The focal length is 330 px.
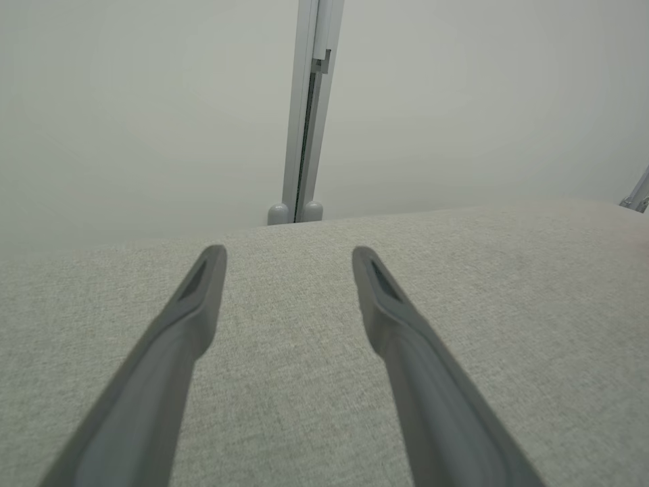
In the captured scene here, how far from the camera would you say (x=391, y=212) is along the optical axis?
2.393ft

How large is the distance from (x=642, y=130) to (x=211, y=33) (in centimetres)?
112.5

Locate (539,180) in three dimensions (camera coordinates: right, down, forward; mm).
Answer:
(542, -159, 856)

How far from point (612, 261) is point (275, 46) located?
0.482 meters

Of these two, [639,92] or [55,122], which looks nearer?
[55,122]

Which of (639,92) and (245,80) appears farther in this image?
(639,92)

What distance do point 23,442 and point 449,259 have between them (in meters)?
0.288

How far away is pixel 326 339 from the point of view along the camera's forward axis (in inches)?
7.46

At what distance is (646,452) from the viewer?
15.6 cm

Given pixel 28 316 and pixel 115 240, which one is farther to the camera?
pixel 115 240

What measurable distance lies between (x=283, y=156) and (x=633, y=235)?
0.479 metres

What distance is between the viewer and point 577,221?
40.4cm

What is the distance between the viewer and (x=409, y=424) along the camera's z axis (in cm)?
6.6

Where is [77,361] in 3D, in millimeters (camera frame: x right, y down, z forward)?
(-124, 60, 156)

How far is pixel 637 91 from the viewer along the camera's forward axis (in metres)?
0.816

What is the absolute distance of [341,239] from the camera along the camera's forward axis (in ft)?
0.982

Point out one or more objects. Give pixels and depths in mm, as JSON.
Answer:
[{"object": "grey metal post", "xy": [305, 109], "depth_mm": 547}]

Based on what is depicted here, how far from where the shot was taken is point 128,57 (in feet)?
1.331
